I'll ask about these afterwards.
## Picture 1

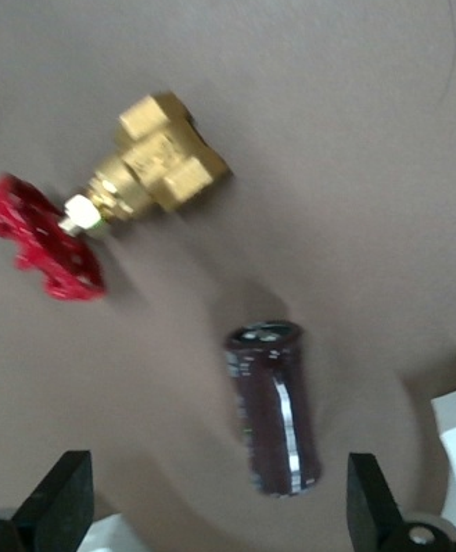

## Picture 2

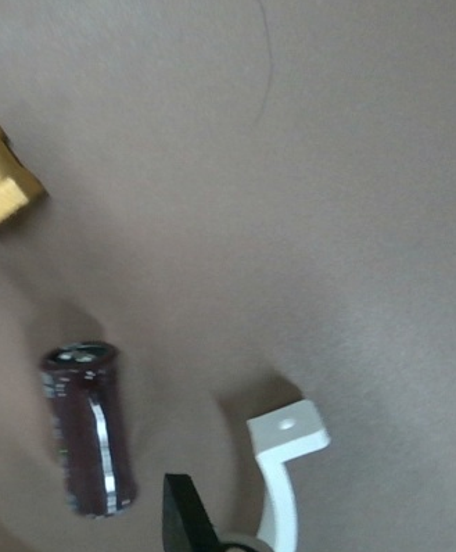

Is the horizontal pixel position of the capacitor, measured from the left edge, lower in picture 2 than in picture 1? yes
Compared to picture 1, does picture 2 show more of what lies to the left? no
